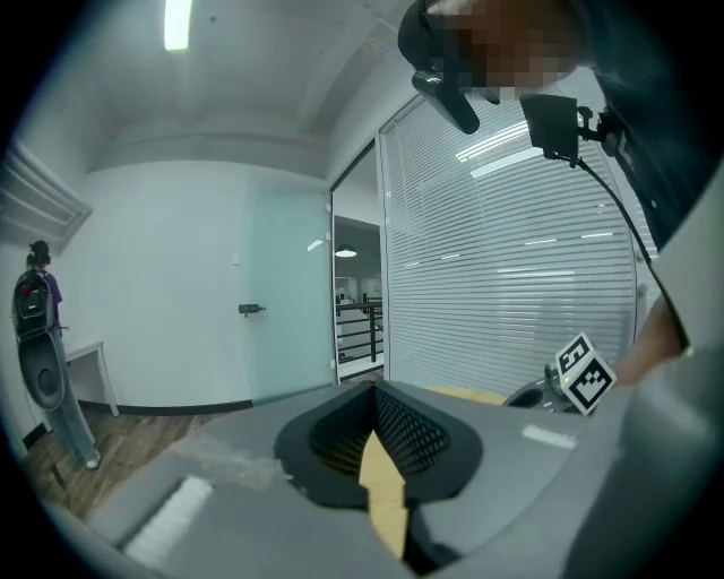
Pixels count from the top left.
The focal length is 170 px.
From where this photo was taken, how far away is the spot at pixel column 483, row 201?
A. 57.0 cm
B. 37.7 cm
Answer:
A
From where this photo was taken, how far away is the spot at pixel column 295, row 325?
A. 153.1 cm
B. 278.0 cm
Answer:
A
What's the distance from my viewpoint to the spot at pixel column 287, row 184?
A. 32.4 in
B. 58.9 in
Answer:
B
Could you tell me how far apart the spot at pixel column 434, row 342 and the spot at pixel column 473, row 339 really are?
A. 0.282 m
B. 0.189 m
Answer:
B
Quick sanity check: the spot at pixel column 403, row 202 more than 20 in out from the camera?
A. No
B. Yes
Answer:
B
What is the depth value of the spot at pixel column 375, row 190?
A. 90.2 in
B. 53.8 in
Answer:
A
